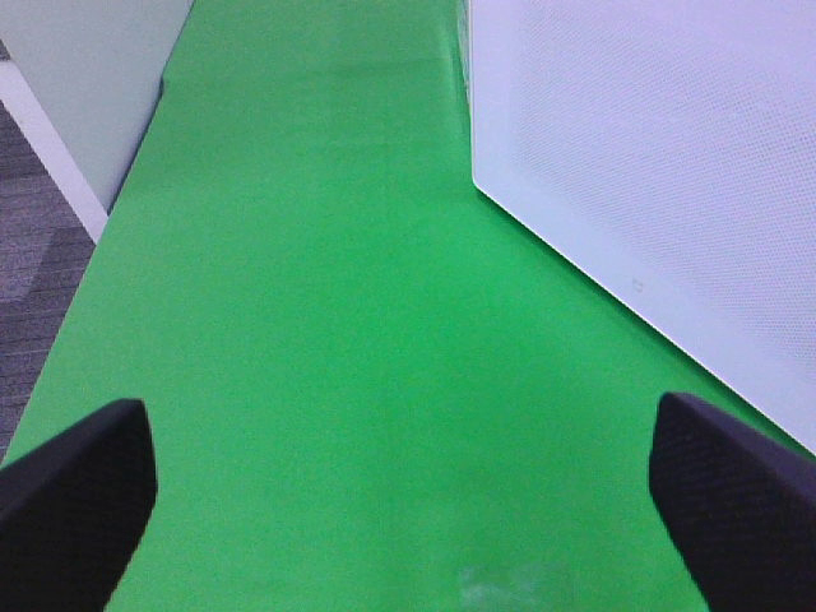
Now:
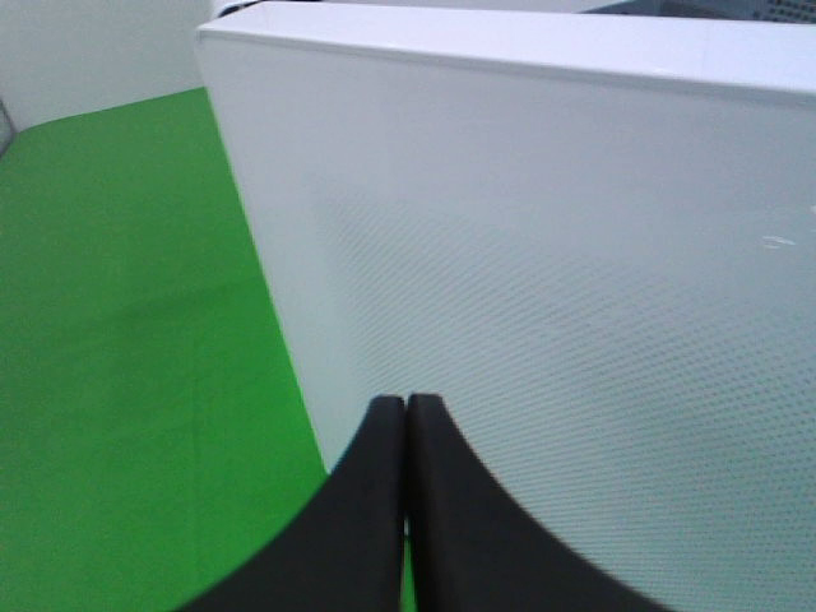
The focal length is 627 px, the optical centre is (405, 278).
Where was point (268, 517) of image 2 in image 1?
[430, 203]
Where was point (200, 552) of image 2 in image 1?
[387, 212]
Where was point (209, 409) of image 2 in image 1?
[395, 139]
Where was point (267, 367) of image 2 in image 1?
[437, 120]
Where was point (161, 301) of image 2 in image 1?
[363, 63]
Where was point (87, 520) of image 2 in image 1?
[317, 185]
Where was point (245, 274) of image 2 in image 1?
[427, 54]
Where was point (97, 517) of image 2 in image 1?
[323, 184]
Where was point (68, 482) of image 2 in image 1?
[304, 163]
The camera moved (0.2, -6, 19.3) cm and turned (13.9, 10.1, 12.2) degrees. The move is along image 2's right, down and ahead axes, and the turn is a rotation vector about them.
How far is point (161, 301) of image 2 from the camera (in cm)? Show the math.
In image 1: (363, 63)
Lens distortion: small
With the camera's turn undone = (363, 63) rotated by (-13.9, -10.1, -12.2) degrees = (226, 243)
Disparity in x = 226 - 161 = 65 px
Pixels from centre = 226 - 405 = -179 px
Depth = (focal length × move right - pixels from centre × move ahead) / disparity = (627 × 0.2 - (-179) × 19.3) / 65 = (125.4 - (-3454.7)) / 65 = 3580.1 / 65 = 55.1 cm
